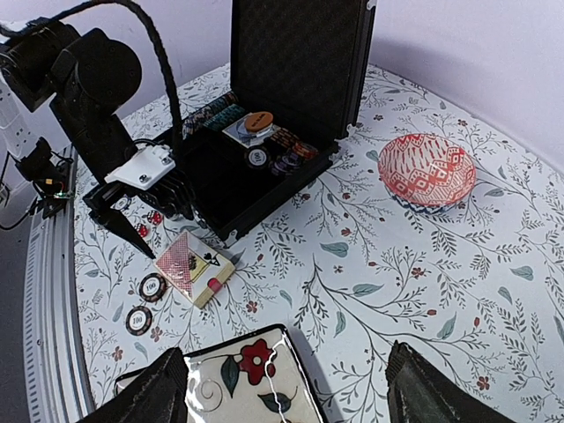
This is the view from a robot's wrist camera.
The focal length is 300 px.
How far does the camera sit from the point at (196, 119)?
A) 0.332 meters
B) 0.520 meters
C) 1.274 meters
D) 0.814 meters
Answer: B
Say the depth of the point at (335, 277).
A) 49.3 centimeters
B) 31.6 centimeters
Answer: B
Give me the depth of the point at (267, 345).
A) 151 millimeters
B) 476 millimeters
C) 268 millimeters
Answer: C
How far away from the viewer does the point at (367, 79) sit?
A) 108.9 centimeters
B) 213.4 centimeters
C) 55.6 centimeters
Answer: C
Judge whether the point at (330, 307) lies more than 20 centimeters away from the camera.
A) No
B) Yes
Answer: B
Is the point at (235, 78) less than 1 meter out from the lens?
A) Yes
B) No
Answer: A
